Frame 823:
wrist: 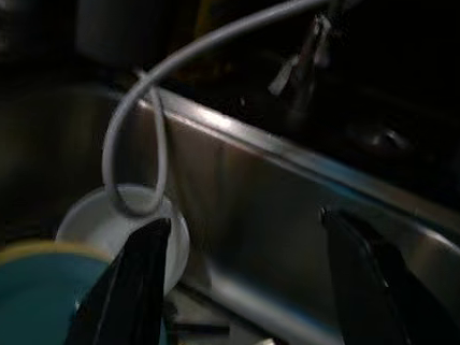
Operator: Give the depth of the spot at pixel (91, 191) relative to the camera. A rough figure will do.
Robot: 577 mm
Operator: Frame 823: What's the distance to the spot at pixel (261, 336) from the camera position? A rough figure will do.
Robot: 513 mm
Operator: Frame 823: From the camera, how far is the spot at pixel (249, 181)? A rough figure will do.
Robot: 515 mm
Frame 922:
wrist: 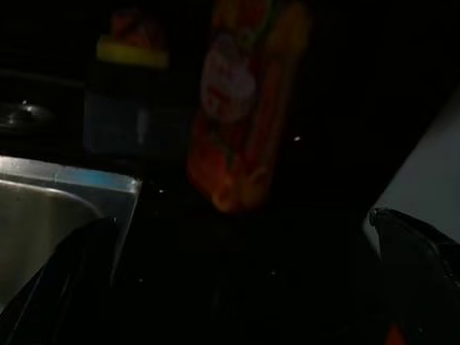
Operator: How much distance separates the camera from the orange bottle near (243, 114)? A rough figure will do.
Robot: 394 mm
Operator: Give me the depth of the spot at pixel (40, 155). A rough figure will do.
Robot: 487 mm
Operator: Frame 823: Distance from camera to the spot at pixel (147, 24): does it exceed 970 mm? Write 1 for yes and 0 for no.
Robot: 0
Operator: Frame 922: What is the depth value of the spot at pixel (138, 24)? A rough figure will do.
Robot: 440 mm
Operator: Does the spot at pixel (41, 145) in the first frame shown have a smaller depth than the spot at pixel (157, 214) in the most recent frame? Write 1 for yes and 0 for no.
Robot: 0
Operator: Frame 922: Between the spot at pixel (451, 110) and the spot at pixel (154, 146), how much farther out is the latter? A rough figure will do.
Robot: 101 mm
